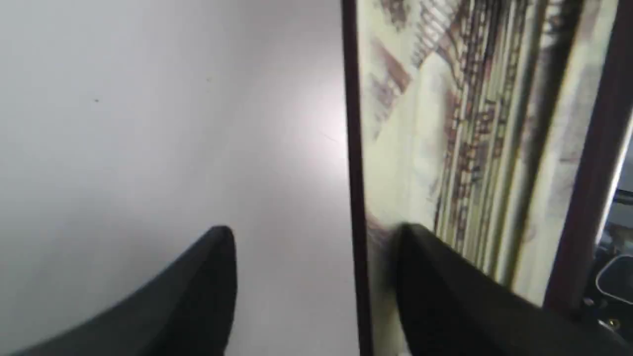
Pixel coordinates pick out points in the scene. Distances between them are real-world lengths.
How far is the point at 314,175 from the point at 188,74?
0.13 metres

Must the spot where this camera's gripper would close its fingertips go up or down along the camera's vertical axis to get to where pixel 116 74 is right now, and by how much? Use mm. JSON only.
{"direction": "up", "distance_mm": 62}

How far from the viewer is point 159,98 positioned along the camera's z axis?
205 mm

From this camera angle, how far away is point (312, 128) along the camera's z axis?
0.999 ft

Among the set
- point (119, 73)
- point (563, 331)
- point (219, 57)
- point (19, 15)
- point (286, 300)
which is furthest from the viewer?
point (286, 300)

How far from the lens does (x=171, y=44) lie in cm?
20.4

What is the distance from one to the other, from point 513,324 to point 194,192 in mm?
187

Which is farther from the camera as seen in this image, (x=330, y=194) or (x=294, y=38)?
(x=330, y=194)

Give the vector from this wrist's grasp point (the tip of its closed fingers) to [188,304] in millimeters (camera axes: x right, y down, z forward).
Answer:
(-24, -2, -40)

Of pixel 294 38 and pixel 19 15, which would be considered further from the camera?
pixel 294 38

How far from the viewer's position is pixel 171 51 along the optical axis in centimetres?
20.5

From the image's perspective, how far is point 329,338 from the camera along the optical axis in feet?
1.28

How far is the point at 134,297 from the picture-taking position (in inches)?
3.21

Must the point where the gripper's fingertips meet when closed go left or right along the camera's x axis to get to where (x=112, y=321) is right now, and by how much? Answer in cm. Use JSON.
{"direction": "left", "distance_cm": 3.4}

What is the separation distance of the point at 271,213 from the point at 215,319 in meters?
0.19

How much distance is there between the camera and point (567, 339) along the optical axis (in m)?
0.06

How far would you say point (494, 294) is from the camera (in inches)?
3.19

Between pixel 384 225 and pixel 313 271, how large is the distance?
0.803 ft

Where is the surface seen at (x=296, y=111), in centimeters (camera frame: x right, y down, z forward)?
(-0.9, -2.6, 28.7)

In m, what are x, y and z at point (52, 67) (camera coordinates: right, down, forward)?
(-0.096, -0.031, 0.166)

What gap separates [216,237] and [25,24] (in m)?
0.11

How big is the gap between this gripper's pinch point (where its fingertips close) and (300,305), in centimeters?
23.5

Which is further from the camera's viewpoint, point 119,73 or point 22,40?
point 119,73

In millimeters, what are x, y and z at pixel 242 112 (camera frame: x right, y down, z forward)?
(-38, -22, 249)

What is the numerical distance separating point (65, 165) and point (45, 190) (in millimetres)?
11

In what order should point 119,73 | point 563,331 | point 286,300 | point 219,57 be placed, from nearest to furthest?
point 563,331 → point 119,73 → point 219,57 → point 286,300

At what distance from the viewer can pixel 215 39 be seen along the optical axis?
224mm
